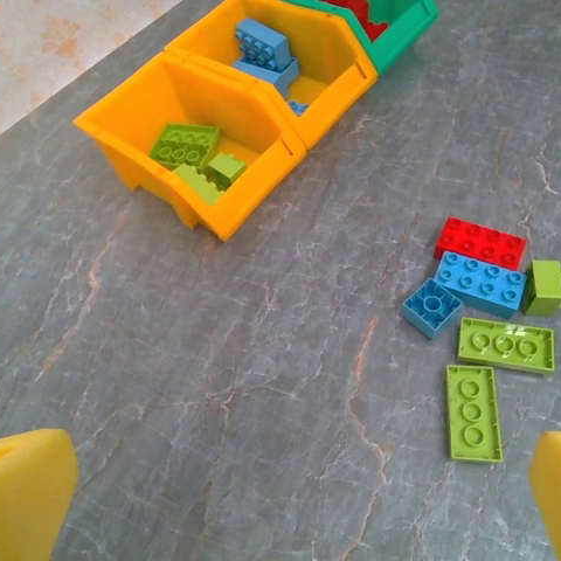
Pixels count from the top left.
Q1. If the gripper fingers can only open to 20mm, is the small blue brick @ (492, 289) too wide to fit between them?
(A) Yes (B) No
A1. (A)

Q2. What 3D move in camera directions (left/right, up/down, forward/back) takes the small blue brick @ (492, 289) to the position of the small green brick @ (547, 292)?
(A) left by 32mm, down by 2mm, back by 18mm (B) right by 32mm, down by 2mm, back by 18mm
A2. (B)

